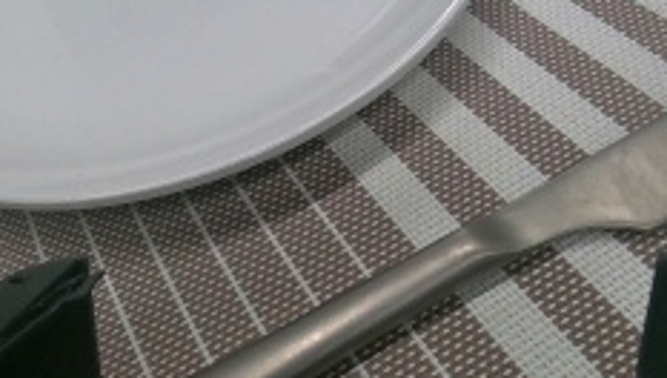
Q1. Tell me by how much point x=410, y=156 is farther from the camera than point x=625, y=322. Give it in millimeters. Leave out the unit.
A1. 34

Q2. Tell me by how much point x=153, y=64 is farther from the camera than point x=147, y=241. Give it in millimeters. Leave out the unit.
A2. 35

Q3. Tell me by how much point x=32, y=124 is farther from the camera than point x=196, y=256. Give it in millimeters. Leave out the unit.
A3. 29

Q4. How far does point x=390, y=138 lie from the point of view of this shot? Give it in millimeters. Leave out the unit.
A4. 157

Q5. Any idea how far point x=410, y=156 is from point x=390, y=138? Give it in millimeters. Leave out the unit.
A5. 8

